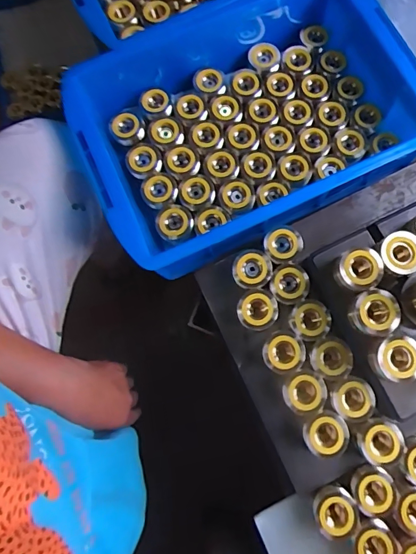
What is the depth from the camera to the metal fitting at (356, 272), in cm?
39.9
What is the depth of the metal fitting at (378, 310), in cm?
39.1
